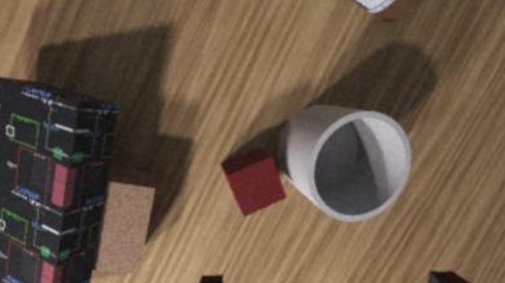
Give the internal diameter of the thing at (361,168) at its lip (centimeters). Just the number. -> 7.0
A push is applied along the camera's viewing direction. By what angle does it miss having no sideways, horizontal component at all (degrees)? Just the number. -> 18
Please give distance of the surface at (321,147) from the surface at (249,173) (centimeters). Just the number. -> 7.7
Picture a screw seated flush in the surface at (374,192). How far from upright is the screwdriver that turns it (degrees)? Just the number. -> 90
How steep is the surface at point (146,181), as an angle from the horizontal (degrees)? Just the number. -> 89
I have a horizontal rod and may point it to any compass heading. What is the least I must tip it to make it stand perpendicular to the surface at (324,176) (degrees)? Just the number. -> 90
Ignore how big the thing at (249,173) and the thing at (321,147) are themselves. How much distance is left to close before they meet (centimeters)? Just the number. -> 1.1
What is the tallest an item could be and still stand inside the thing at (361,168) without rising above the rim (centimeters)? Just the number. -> 5.8
